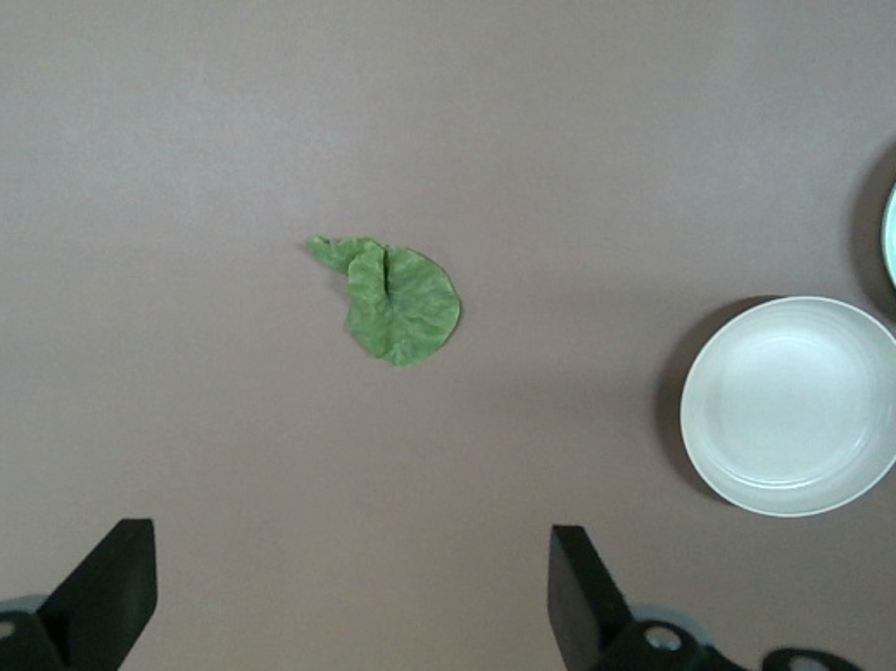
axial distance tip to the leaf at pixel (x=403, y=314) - 44cm
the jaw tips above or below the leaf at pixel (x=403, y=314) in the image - below
